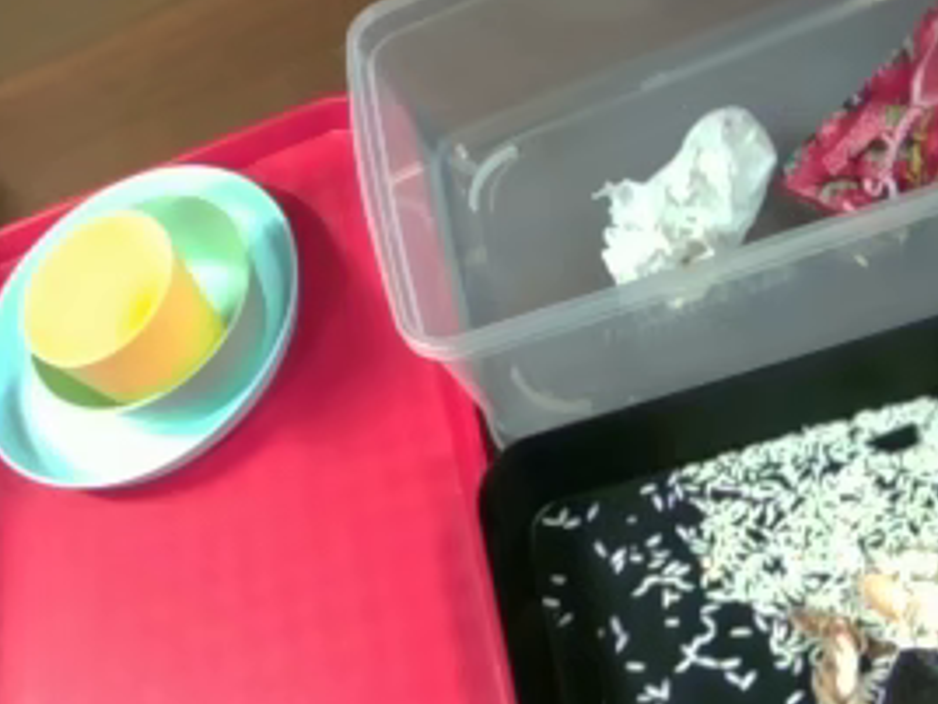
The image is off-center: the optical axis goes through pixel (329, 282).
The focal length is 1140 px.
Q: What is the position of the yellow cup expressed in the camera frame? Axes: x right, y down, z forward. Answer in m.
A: -0.088, 0.014, 0.473
